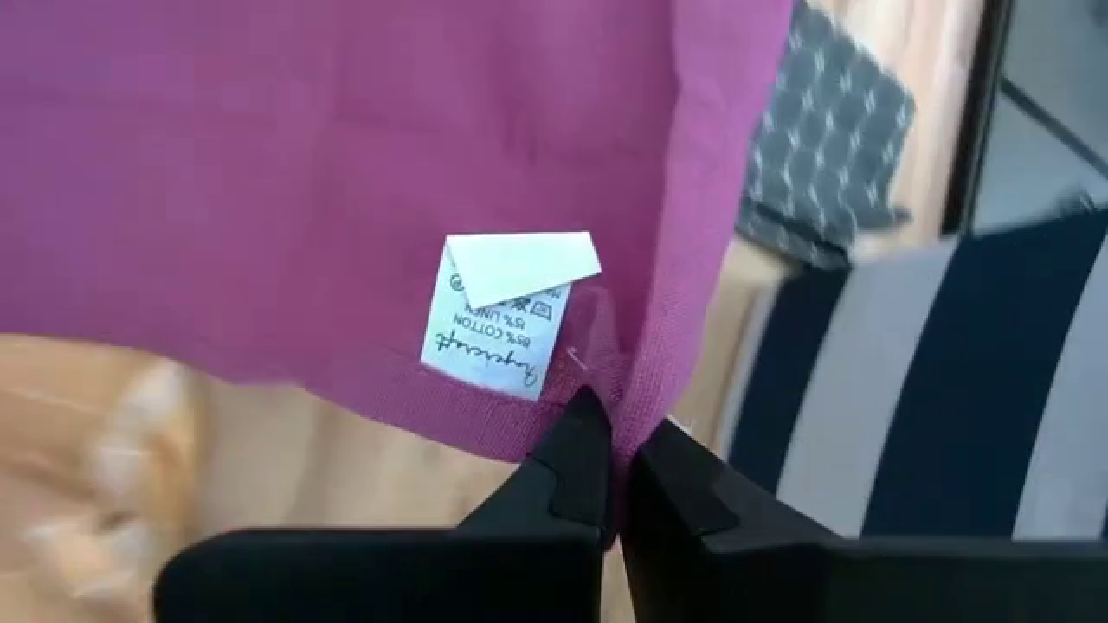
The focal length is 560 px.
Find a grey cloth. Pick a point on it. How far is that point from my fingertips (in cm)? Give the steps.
Where the fingertips would meet: at (612, 409), depth: about 10.9 cm
Grey cloth: at (837, 120), depth: about 45.1 cm
Ahead = object depth - fingertip depth = 45.1 - 10.9 = 34.2 cm
Right of the fingertips: about 21.7 cm
Down from the fingertips: about -17.7 cm
Total distance = sqrt(ahead^2 + right^2 + down^2) = sqrt(34.2^2 + 21.7^2 + (-17.7)^2) = 44.2 cm
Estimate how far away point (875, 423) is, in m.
0.28
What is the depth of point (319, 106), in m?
0.24
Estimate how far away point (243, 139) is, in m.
0.23
